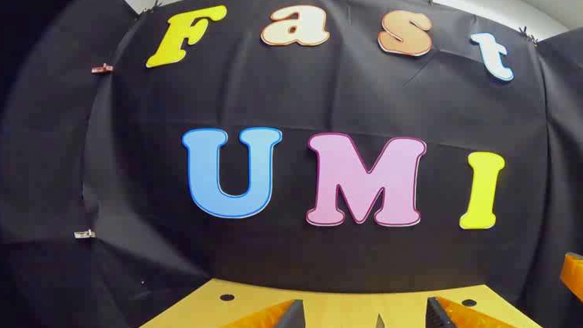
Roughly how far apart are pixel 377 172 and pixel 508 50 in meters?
0.834

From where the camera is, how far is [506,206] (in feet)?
1.922

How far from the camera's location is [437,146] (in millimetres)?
671

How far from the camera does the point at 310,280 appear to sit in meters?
0.753

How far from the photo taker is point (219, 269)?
82.6 cm

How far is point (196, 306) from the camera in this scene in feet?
2.197

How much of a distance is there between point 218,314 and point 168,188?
502 millimetres

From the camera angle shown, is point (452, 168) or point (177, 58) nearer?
point (452, 168)

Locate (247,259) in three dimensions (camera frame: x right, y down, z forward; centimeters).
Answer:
(-17.0, 35.9, 79.6)

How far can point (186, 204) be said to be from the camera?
32.25 inches

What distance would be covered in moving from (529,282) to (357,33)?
1.272 m

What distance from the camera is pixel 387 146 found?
69.6cm

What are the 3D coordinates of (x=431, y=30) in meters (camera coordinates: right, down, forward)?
(0.472, -0.598, 0.710)

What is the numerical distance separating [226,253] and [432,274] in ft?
2.364

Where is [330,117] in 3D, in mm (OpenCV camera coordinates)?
(111, -160, 730)

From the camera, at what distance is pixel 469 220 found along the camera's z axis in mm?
622

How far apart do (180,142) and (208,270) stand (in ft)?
1.737

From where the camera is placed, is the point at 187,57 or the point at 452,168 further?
the point at 187,57

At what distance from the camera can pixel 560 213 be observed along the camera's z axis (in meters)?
0.453

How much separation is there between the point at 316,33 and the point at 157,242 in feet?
3.430
